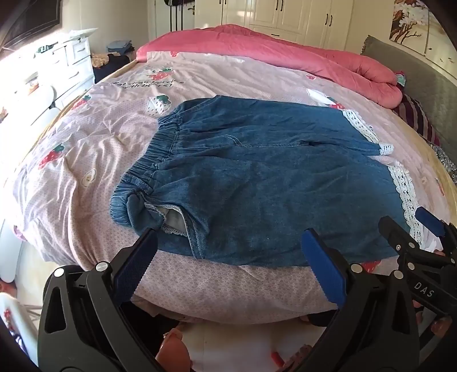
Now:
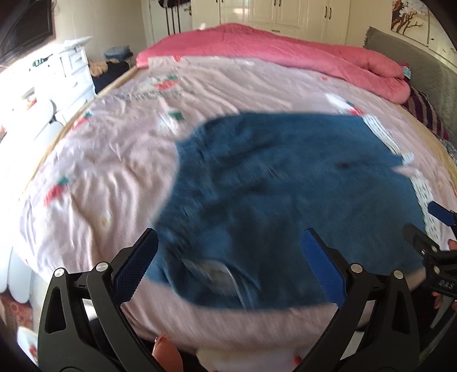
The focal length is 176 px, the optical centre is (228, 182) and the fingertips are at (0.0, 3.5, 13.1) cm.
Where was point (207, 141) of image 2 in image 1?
[184, 117]
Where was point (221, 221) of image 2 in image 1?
[184, 175]
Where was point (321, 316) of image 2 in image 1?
[278, 281]
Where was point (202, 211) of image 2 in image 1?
[169, 166]
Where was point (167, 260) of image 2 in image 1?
[131, 200]
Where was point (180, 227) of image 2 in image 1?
[148, 177]
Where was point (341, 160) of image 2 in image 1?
[309, 140]
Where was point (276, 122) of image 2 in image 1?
[250, 107]
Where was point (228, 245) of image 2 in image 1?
[186, 194]
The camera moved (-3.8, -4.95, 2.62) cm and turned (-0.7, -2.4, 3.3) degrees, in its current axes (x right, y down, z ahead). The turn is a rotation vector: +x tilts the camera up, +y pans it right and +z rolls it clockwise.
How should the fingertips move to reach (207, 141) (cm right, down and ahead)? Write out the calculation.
In image 1: (184, 117)
Lens distortion: too large to triangulate
Depth ≈ 26.0 cm
Right of the camera ≈ -3.2 cm
Down from the camera ≈ -6.3 cm
Offset = (right, down, depth) − fingertips = (-3.2, -6.3, 26.0) − (0.0, 3.5, 13.1) = (-3.2, -9.8, 12.9) cm
Is that point where the fingertips would close? no
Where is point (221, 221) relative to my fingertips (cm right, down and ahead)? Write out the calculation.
In image 1: (184, 175)
Lens distortion: small
Without the rotation = (184, 175) rotated by (0.7, 2.4, -3.3) degrees = (191, 175)
Parallax in y = 175 − 221 = -46 px
Pixels from centre = 175 − 182 = -7 px
Depth = (focal length × move down − pixels from centre × move ahead) / parallax = (176 × (-4.95) − (-7) × 2.62) / (-46) = (-871.2 − (-18.34)) / (-46) = -852.86 / (-46) = 18.5 cm
Right of the camera = (x − centre x) × depth / focal length = (221 − 228) × 18.5 / 176 = -0.7 cm
Down from the camera = (y − centre y) × depth / focal length = (221 − 182) × 18.5 / 176 = 4.1 cm
Offset = (right, down, depth) − fingertips = (-0.7, 4.1, 18.5) − (0.0, 3.5, 13.1) = (-0.7, 0.6, 5.4) cm
Is that point where the fingertips would close? no
